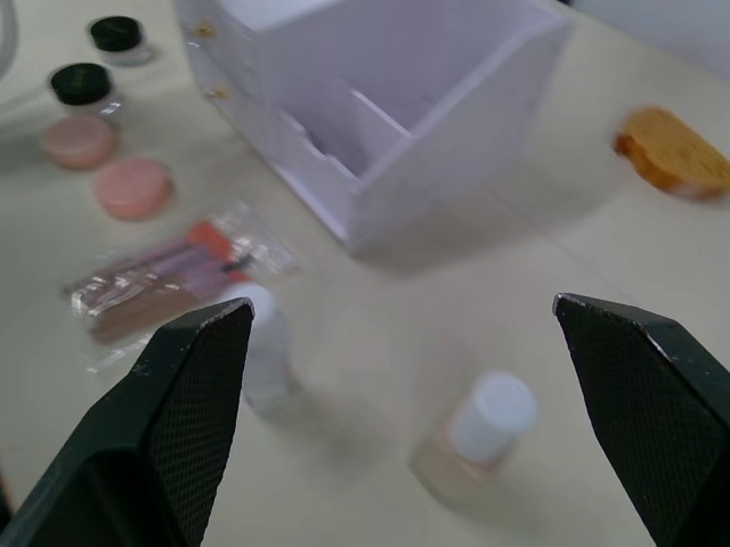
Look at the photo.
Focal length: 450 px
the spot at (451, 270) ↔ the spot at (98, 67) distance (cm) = 37.3
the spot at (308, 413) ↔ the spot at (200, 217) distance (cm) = 18.0
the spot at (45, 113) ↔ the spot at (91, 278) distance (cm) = 20.8
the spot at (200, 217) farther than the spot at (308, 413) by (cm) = 8.3
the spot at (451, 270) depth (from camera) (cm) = 34.2
